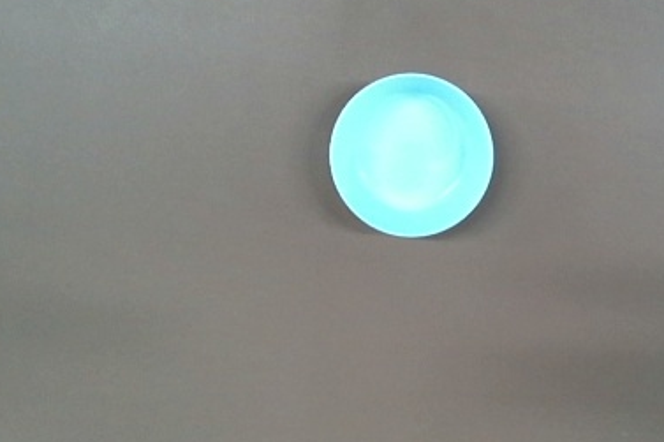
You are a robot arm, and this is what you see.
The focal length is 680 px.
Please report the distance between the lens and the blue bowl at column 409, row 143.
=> About 20.7 in.
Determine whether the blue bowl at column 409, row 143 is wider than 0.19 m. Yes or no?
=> no
